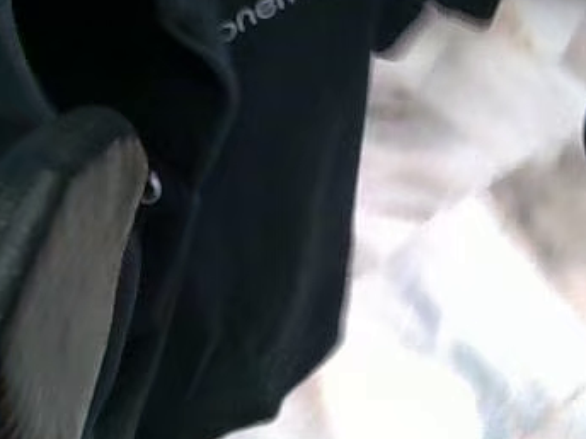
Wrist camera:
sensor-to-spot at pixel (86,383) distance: 81 mm.
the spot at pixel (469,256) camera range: 1005 mm.
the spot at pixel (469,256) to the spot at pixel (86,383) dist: 966 mm.
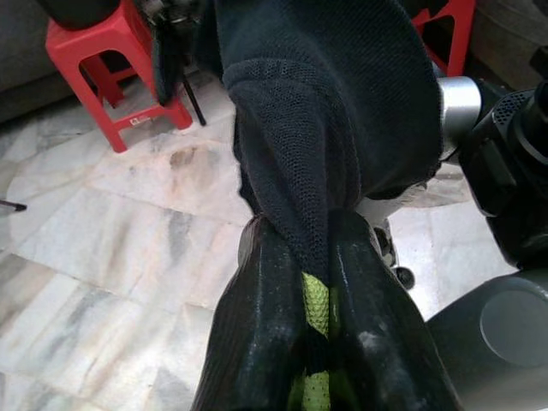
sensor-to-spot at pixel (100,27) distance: 1069 mm.
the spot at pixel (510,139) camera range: 248 mm.
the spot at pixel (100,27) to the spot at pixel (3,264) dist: 861 mm.
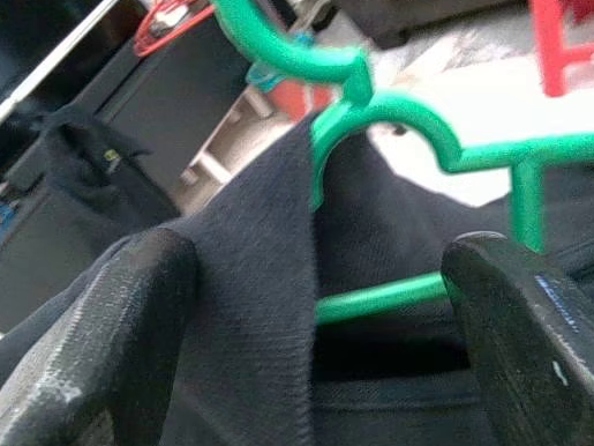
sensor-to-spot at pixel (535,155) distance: 102 mm.
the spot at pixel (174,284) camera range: 83 mm.
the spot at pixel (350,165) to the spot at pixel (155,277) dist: 55 mm.
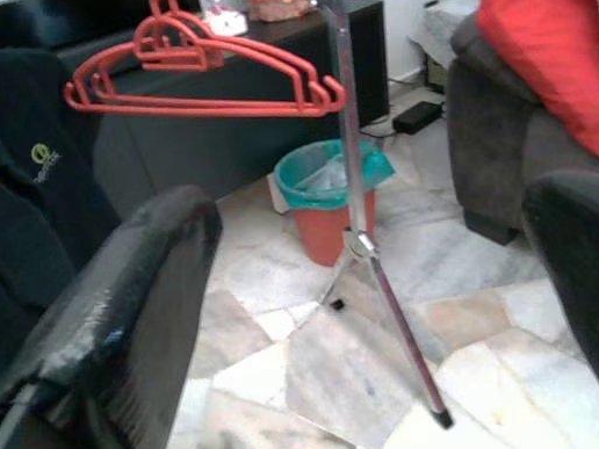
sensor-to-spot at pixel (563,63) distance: 795 mm.
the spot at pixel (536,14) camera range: 798 mm.
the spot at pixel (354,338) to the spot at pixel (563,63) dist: 673 mm.
